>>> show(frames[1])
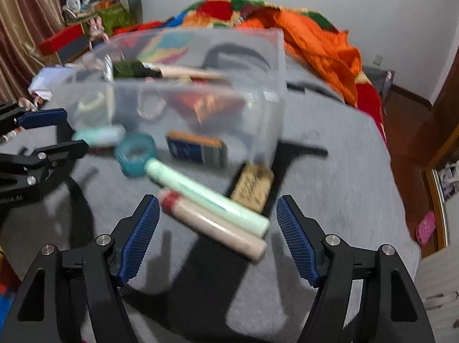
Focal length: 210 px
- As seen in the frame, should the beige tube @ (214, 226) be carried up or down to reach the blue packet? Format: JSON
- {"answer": "up"}
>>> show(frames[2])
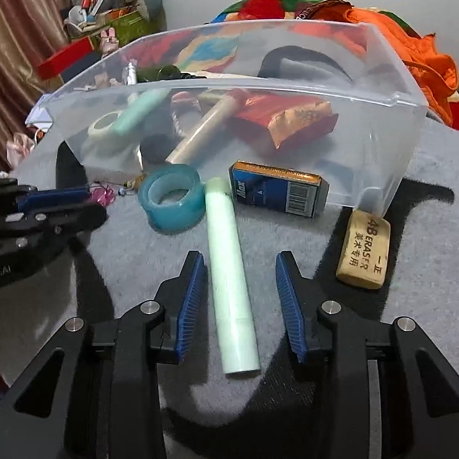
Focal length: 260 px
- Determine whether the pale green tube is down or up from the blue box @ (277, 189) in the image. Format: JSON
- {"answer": "down"}
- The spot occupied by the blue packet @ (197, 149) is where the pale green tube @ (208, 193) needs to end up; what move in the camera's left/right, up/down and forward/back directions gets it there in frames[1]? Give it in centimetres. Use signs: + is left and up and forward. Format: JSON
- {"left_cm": 1.0, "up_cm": 3.1, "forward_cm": 2.4}
